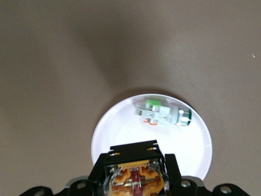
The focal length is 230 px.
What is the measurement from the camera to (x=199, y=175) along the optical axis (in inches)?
13.89

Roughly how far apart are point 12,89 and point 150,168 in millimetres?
310

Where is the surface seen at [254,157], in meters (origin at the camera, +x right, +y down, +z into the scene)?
(0.200, 0.096, 0.351)

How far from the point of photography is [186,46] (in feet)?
1.067

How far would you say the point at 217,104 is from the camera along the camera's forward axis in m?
0.339

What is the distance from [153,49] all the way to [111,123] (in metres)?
0.130

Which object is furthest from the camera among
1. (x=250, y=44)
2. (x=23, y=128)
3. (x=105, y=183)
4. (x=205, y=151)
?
(x=23, y=128)

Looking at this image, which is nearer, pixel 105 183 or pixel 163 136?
pixel 105 183

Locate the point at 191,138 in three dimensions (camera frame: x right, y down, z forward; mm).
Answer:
(95, 62, 348)

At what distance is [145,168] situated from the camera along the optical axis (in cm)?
13.5

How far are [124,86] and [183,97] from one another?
9.2 centimetres

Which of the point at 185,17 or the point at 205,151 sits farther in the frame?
the point at 205,151

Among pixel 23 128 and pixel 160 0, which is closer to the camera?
pixel 160 0

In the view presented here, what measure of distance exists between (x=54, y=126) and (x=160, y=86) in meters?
0.180

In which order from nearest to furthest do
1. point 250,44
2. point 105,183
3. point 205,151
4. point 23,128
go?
point 105,183, point 250,44, point 205,151, point 23,128

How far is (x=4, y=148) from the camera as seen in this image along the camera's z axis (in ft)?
1.288

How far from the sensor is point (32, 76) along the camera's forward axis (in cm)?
36.1

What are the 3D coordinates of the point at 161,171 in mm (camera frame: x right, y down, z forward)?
(18, 44, 135)

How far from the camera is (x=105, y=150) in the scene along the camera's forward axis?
369 mm

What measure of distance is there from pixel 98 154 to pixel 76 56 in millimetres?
158

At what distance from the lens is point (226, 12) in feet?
1.010

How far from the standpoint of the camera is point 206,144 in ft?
1.126

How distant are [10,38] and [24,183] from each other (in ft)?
0.781
